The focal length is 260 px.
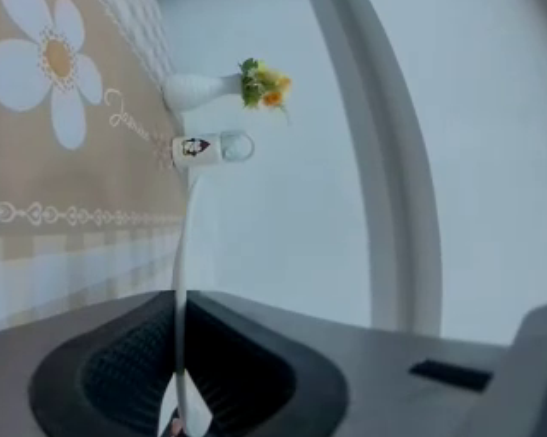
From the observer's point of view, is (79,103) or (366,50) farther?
(366,50)

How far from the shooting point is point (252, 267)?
2.631ft

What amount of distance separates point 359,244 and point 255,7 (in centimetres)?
94.0

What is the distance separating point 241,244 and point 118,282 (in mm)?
516

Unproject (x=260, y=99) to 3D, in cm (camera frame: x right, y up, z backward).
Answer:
(-1.7, 26.4, -55.4)

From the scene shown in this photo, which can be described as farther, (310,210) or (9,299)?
(310,210)

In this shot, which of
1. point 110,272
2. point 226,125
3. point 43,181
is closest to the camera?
point 43,181

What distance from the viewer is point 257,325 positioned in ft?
0.291

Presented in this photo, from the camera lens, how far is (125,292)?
311 mm

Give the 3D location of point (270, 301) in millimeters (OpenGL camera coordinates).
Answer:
(-1, -247, -807)

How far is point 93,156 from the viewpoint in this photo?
229mm

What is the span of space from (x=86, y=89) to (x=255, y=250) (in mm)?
659

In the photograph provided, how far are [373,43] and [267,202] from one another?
0.671 meters

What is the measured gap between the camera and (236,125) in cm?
80.7

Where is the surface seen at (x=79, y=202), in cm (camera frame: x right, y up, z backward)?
(-18.5, 0.8, -20.6)

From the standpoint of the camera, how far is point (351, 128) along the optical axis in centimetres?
86.0

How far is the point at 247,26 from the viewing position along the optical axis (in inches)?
32.36

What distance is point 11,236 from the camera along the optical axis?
0.391 feet

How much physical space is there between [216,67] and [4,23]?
0.820m

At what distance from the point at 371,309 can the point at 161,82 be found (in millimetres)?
889

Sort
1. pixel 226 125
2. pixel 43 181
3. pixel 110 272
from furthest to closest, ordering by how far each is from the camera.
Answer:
pixel 226 125, pixel 110 272, pixel 43 181

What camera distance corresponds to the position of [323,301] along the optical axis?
2.720 ft

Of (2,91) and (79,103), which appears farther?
(79,103)
